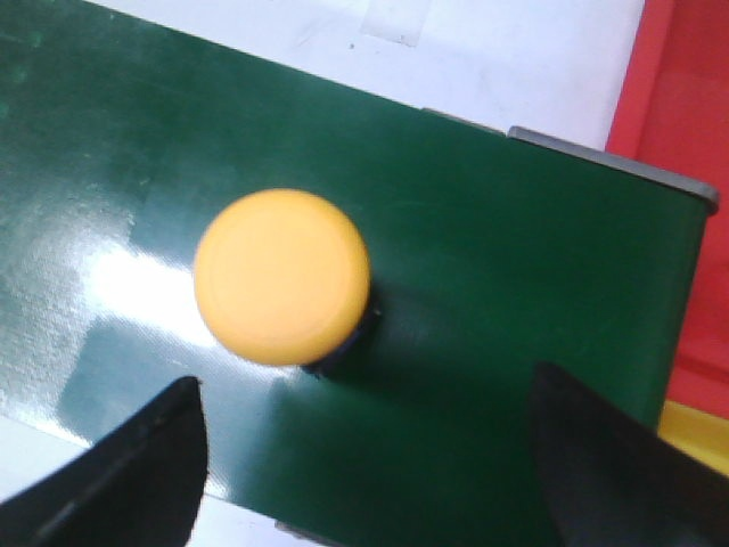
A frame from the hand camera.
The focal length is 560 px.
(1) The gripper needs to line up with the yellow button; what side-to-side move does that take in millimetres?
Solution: Left 18 millimeters
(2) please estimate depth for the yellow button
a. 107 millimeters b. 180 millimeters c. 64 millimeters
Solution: a
